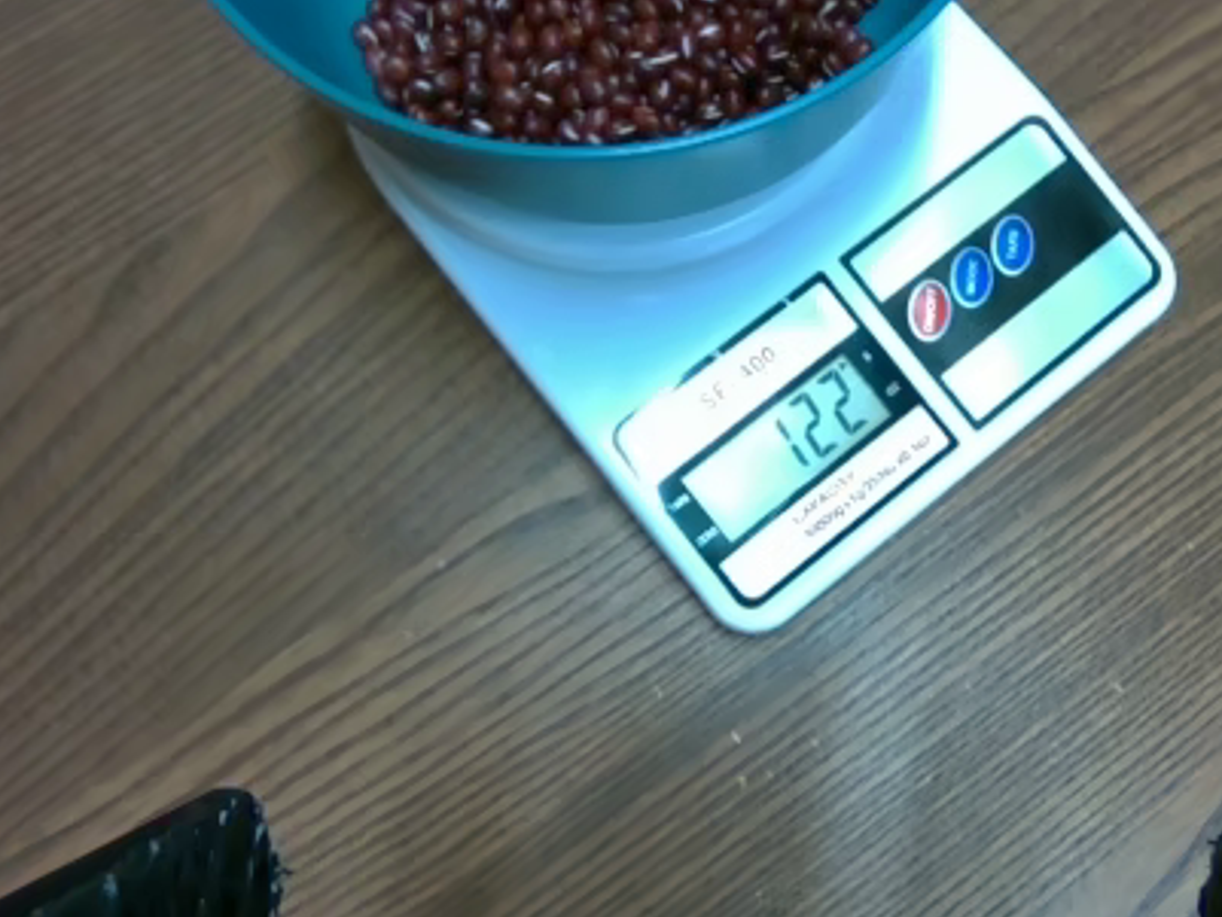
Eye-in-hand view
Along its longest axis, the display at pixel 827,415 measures 5 centimeters.
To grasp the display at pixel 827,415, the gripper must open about 2 centimeters.
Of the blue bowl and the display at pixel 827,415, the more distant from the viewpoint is the display.
